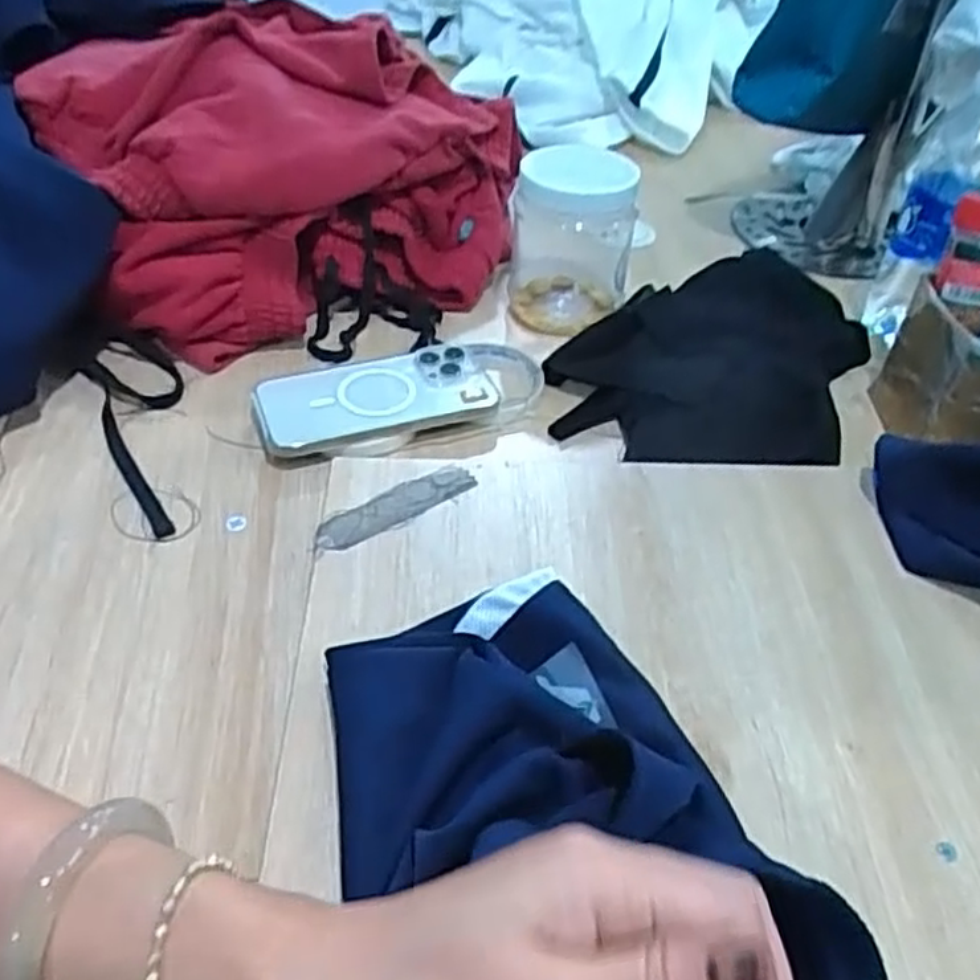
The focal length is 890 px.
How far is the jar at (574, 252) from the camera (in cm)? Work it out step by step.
Edge pixels: (580, 144), (567, 337)
Actual size across the line of sight ≈ 15.5 cm
Apparent size = √((580 - 567)² + (337 - 144)²) = 193 px
Depth = focal length · actual size / apparent size = 890 · 15.5 / 193 = 71.5 cm
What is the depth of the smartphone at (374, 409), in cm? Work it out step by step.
Edge pixels: (256, 425), (490, 376)
Actual size across the line of sight ≈ 16.6 cm
Apparent size = √((490 - 256)² + (425 - 376)²) = 239 px
Depth = focal length · actual size / apparent size = 890 · 16.6 / 239 = 61.8 cm
